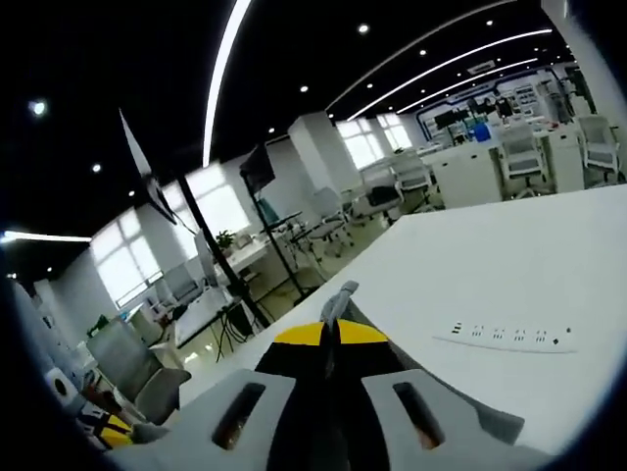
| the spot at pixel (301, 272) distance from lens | 316 centimetres |
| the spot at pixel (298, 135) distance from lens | 439 centimetres |
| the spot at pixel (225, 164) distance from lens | 445 centimetres |
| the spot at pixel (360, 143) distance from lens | 560 centimetres |
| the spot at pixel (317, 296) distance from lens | 66 centimetres |
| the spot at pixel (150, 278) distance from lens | 336 centimetres |
